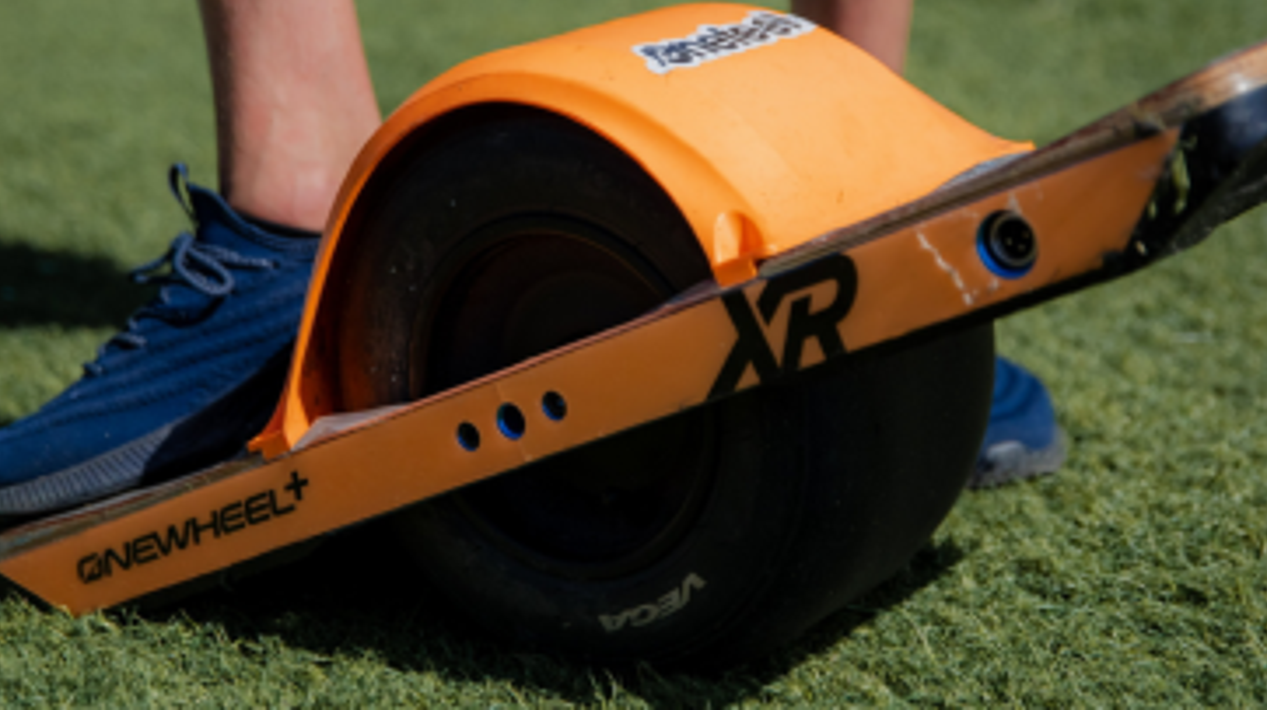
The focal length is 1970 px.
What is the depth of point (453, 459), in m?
0.897
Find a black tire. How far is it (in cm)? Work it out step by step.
Position in the image: (656, 487)
Edge pixels: (362, 215), (873, 585)
Size in pixels = sqrt((873 - 362)^2 + (585 - 215)^2) = 631 px
True size ≈ 28.5 cm
Distance = focal length * true size / size in pixels = 1970 * 28.5 / 631 = 89.0 cm
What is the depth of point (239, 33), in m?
0.996
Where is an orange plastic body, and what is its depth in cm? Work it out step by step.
Position in the image: (694, 131)
Edge pixels: (330, 222), (1030, 145)
Size in pixels = sqrt((1030 - 330)^2 + (222 - 145)^2) = 704 px
True size ≈ 30.9 cm
Distance = focal length * true size / size in pixels = 1970 * 30.9 / 704 = 86.5 cm
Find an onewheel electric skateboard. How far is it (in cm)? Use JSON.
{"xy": [708, 320], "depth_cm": 82.7}
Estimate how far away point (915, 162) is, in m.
0.881
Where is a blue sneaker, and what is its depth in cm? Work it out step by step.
Position in the image: (159, 372)
Edge pixels: (5, 515), (316, 236)
Size in pixels = sqrt((316 - 5)^2 + (515 - 236)^2) = 418 px
True size ≈ 21.3 cm
Distance = focal length * true size / size in pixels = 1970 * 21.3 / 418 = 100.4 cm
